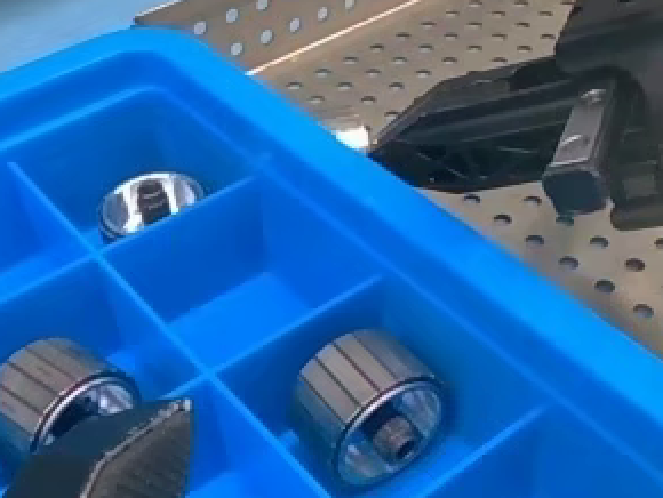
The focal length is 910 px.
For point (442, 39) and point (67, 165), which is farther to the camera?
point (442, 39)

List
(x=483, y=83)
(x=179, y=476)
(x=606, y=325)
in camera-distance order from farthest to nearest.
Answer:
(x=483, y=83) > (x=606, y=325) > (x=179, y=476)

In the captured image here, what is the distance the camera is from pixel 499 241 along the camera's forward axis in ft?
0.955

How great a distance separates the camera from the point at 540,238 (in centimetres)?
29.2

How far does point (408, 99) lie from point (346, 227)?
0.468 feet

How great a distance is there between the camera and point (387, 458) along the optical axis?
0.679 feet

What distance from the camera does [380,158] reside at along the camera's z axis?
266mm

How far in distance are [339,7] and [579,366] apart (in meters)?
0.261

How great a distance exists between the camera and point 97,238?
0.286 m

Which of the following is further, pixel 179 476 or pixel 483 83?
pixel 483 83

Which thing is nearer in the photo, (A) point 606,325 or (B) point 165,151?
(A) point 606,325

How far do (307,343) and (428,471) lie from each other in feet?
0.143

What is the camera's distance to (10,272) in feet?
0.915

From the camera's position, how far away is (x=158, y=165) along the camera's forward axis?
0.295 metres

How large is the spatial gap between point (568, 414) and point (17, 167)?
6.93 inches

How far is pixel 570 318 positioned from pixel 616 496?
0.039 meters

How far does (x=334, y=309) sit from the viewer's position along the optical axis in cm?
22.0

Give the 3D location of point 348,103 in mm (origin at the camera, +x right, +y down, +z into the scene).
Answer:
(7, -57, 361)

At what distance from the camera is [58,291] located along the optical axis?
23.6cm

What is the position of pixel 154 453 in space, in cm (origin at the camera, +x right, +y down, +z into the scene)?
(-1.8, 2.1, 8.9)

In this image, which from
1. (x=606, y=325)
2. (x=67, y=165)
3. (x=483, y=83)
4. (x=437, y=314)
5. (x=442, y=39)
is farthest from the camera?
(x=442, y=39)

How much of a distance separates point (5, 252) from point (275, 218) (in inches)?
3.38

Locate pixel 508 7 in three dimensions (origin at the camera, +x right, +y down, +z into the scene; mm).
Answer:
(81, -108, 413)
